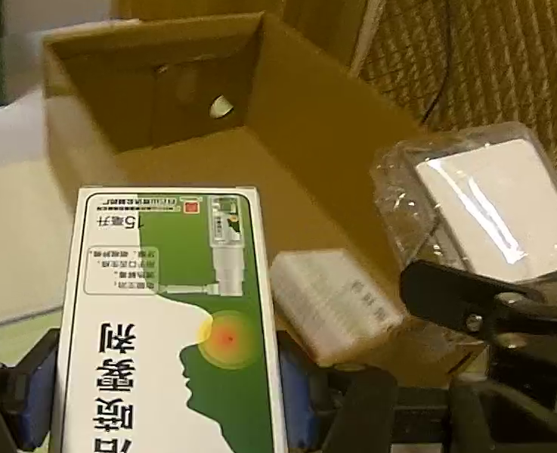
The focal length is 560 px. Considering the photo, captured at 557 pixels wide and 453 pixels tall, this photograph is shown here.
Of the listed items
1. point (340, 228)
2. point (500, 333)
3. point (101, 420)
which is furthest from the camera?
point (340, 228)

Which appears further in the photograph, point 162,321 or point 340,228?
point 340,228

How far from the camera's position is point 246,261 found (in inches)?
5.78

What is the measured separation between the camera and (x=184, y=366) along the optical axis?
126 millimetres

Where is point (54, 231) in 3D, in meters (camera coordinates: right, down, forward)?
(-0.176, 0.004, 0.420)

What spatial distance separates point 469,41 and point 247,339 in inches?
30.56

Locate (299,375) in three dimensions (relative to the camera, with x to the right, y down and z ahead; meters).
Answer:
(0.005, 0.032, 0.119)

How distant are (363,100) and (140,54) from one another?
18.8 centimetres

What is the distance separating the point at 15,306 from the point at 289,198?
10.19 inches

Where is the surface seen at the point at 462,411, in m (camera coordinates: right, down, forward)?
(0.032, 0.031, 0.088)

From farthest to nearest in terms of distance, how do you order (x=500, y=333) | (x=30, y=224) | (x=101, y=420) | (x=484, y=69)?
(x=484, y=69)
(x=30, y=224)
(x=500, y=333)
(x=101, y=420)

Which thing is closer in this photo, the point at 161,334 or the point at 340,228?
the point at 161,334

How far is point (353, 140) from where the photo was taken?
44.8 centimetres

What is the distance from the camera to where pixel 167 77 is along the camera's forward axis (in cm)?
47.7

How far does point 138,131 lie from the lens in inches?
19.67

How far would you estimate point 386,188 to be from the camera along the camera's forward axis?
0.199 meters

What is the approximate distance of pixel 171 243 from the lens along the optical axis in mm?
147

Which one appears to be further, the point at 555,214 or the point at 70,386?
the point at 555,214

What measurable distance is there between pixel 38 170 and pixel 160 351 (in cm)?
39.4

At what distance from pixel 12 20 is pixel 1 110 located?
0.958 m

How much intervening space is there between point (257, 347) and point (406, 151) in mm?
100

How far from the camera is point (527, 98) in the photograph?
0.725m

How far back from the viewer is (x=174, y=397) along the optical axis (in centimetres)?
12.0
